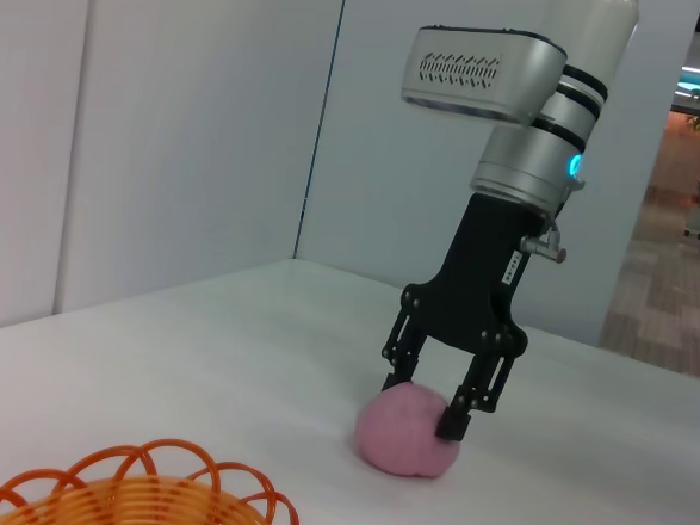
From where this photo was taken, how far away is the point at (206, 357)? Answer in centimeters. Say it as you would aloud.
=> Fifty-five centimetres.
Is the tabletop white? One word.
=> Yes
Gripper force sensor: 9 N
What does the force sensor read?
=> 9 N
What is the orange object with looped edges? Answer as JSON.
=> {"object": "woven basket"}
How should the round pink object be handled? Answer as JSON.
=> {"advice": "Grip it gently from both sides and avoid squeezing too hard"}
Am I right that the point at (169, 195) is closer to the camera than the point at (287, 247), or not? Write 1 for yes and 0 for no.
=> 1
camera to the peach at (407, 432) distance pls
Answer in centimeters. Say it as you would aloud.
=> Forty-two centimetres.
